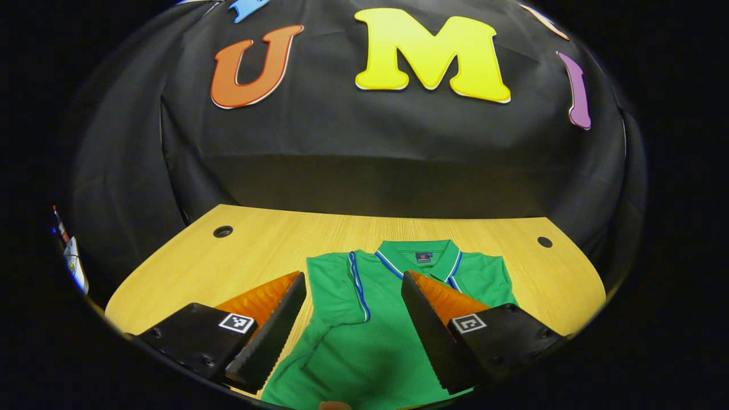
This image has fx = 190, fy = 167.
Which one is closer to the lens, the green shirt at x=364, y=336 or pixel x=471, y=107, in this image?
The green shirt at x=364, y=336
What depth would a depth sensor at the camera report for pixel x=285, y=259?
About 12 inches
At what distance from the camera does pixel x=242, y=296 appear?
About 3 inches
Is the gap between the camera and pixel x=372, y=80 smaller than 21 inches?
Yep
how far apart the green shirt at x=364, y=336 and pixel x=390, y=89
About 18 inches
